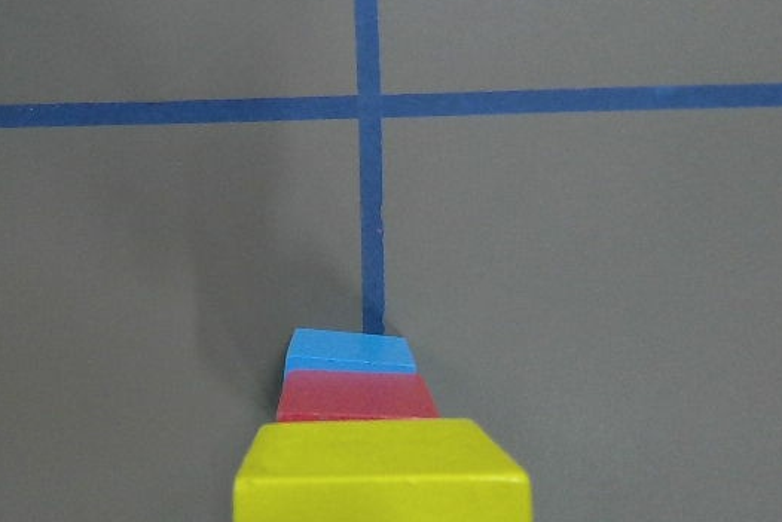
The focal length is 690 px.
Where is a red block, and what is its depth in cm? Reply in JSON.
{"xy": [314, 394], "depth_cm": 22.4}
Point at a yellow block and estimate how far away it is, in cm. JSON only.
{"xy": [419, 501], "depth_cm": 12.2}
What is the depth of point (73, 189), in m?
0.302
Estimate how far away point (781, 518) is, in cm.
30.5
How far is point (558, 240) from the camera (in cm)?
30.0
